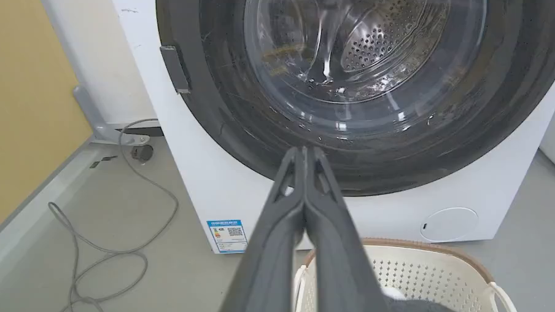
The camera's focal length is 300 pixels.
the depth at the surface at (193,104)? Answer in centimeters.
41.4 cm
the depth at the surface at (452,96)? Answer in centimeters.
39.3 cm
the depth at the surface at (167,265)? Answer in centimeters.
72.6 cm
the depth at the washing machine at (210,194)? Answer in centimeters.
56.5 cm
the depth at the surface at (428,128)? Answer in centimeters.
41.3 cm
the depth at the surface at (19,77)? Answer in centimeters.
83.4 cm
